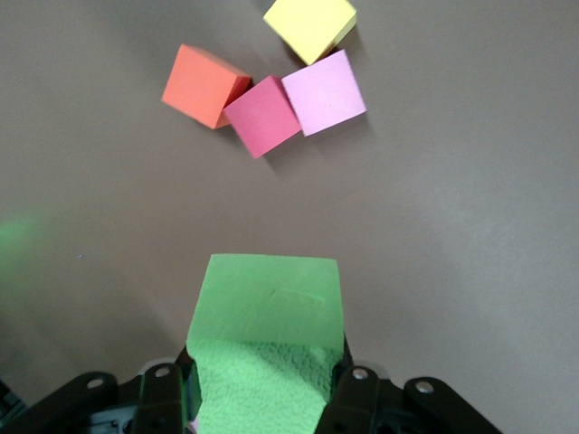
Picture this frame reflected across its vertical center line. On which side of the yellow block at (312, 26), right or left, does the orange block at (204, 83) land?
Right.

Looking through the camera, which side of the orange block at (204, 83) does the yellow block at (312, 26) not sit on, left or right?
Left.

